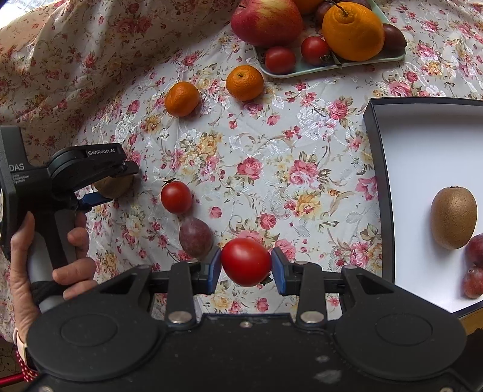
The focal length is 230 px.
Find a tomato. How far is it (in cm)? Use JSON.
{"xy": [246, 262], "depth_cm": 12.0}
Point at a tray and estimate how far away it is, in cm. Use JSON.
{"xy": [302, 70], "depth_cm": 21.5}
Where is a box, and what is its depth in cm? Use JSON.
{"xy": [372, 144], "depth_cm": 18.1}
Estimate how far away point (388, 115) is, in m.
0.18
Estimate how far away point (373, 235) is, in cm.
19.0
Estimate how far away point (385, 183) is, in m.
0.15
